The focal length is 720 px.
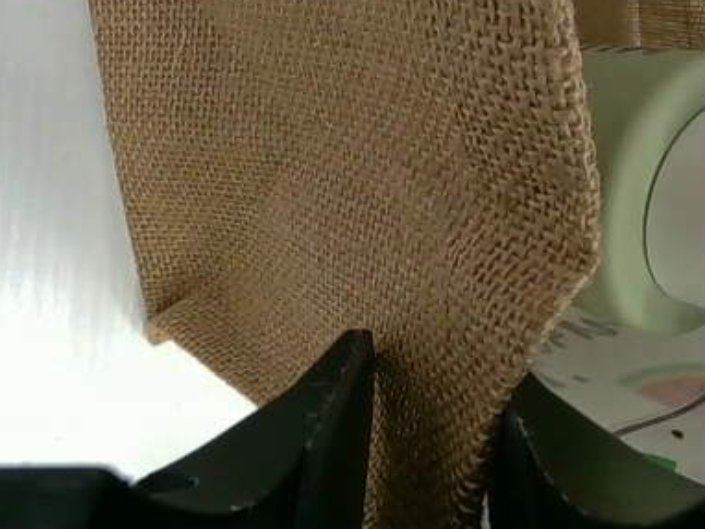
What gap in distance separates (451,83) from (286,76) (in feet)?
0.17

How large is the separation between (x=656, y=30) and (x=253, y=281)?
0.20 metres

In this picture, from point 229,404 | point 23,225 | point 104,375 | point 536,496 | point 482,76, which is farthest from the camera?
point 229,404

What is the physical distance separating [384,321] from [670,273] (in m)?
0.07

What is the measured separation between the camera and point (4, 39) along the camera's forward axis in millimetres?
193

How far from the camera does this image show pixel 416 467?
0.400ft

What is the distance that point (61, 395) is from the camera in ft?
0.74

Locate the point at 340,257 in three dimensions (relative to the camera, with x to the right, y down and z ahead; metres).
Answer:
(-0.002, -0.002, 0.148)

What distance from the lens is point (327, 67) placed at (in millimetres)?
136

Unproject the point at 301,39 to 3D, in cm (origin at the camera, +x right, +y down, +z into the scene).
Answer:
(-1.0, -4.4, 14.0)

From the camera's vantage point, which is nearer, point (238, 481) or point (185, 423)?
point (238, 481)

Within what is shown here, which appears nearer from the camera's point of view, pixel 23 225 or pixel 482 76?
pixel 482 76

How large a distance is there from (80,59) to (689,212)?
16.2 cm

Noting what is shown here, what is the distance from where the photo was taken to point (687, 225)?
146 mm

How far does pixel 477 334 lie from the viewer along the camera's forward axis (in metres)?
0.11

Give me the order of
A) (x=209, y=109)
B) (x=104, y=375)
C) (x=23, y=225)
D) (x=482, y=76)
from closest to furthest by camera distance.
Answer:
(x=482, y=76) < (x=209, y=109) < (x=23, y=225) < (x=104, y=375)

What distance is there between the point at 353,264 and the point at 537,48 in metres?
0.06

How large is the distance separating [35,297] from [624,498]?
0.19 meters

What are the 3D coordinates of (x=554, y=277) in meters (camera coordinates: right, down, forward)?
(0.029, 0.002, 0.101)

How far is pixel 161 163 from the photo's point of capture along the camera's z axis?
203mm

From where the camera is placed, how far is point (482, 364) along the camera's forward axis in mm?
110

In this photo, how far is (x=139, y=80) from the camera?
197mm

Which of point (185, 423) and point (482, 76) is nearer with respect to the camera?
point (482, 76)
